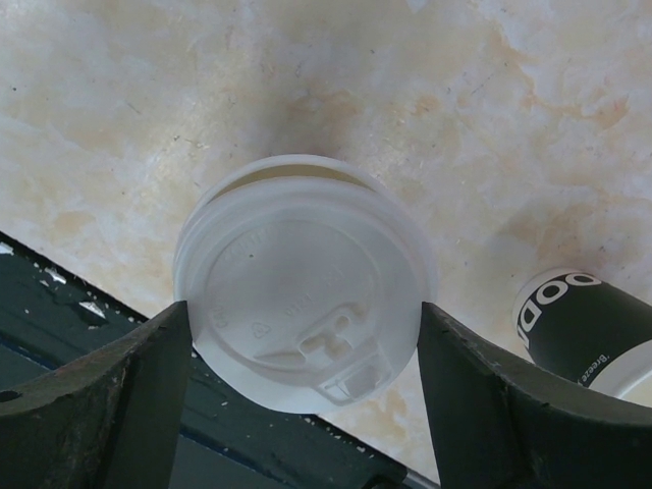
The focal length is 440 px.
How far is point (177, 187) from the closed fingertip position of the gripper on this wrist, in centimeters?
14.1

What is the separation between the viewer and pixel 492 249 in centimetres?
28.7

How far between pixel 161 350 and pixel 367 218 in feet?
0.23

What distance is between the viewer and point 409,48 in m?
0.23

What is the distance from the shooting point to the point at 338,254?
138 millimetres

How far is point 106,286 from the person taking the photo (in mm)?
272

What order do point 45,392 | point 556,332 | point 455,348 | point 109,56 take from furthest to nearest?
point 556,332, point 109,56, point 455,348, point 45,392

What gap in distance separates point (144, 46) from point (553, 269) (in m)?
0.28

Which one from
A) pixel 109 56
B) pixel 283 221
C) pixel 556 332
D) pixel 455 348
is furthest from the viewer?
pixel 556 332

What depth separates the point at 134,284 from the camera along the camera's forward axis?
0.897 ft

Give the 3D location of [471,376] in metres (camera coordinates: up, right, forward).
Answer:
(-0.029, 0.031, 0.095)

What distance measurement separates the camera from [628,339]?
0.21 meters

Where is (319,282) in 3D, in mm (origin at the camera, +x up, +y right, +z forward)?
(-12, -2, 140)

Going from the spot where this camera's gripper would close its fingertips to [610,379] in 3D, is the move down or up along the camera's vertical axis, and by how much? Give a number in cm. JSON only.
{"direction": "down", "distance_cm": 4.2}

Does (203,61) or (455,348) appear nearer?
(455,348)

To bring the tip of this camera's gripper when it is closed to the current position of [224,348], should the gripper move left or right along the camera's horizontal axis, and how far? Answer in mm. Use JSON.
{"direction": "left", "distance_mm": 28}

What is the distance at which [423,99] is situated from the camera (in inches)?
9.68

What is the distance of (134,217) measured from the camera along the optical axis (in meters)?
0.26

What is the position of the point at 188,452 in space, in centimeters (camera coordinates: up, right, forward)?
(-15.5, -10.2, 32.3)

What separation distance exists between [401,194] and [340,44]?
0.298ft

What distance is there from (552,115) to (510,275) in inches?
4.09

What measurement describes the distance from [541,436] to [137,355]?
0.256 ft

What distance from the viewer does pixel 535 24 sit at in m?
0.24

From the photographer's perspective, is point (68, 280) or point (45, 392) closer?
point (45, 392)

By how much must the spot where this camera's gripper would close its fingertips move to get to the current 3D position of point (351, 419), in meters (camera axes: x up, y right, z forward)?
(-0.111, 0.026, 0.185)

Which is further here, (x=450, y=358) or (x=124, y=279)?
(x=124, y=279)
